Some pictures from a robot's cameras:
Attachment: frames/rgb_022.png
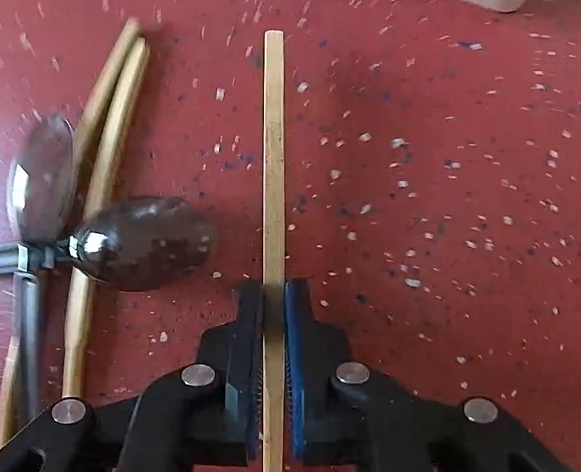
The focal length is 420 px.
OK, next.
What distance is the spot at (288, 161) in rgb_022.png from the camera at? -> Approximately 146 millimetres
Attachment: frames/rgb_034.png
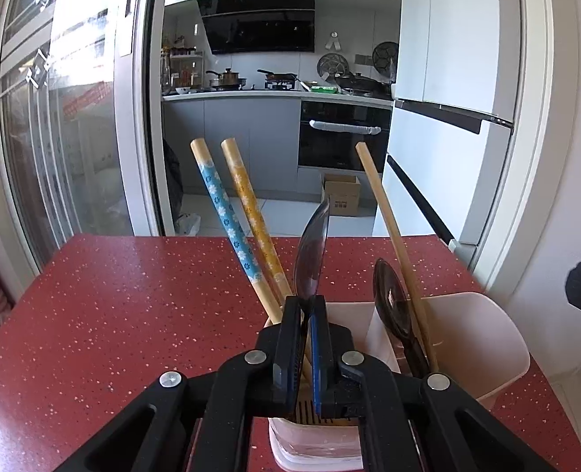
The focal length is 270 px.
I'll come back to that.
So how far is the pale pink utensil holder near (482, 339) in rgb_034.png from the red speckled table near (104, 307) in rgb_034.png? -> Approximately 416 millimetres
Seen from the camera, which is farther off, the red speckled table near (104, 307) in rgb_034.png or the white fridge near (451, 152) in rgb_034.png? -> The white fridge
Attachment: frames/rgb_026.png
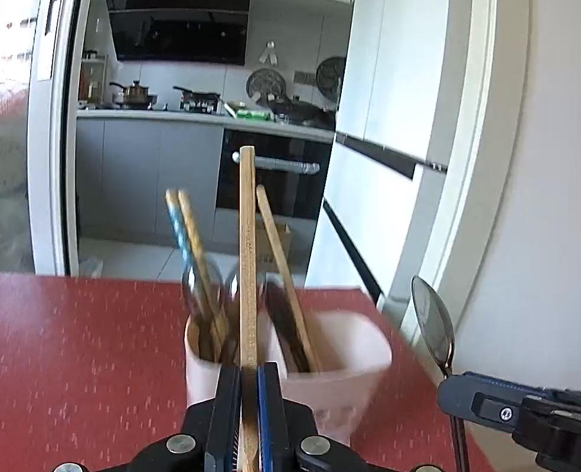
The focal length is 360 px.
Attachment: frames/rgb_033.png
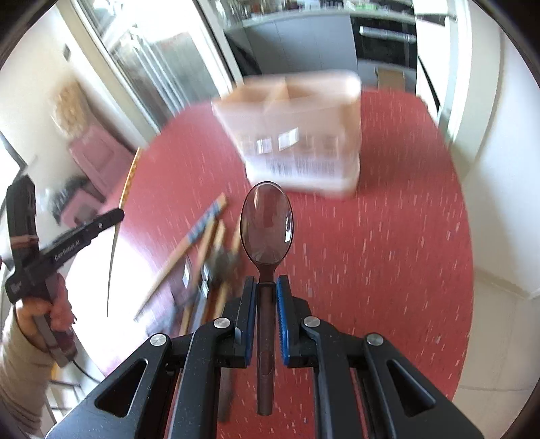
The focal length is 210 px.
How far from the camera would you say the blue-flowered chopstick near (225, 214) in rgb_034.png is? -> Approximately 136 millimetres
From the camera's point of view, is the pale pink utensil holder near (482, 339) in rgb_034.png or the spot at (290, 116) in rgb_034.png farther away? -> The spot at (290, 116) in rgb_034.png
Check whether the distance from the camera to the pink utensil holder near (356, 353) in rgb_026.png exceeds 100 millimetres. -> Yes
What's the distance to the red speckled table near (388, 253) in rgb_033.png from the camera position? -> Approximately 199 millimetres
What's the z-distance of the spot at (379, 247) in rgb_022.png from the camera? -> Approximately 141 millimetres
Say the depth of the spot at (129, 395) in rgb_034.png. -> Approximately 202 millimetres
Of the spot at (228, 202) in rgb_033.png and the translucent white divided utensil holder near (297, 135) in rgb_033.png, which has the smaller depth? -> The translucent white divided utensil holder near (297, 135) in rgb_033.png
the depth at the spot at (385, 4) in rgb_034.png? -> Approximately 1402 millimetres
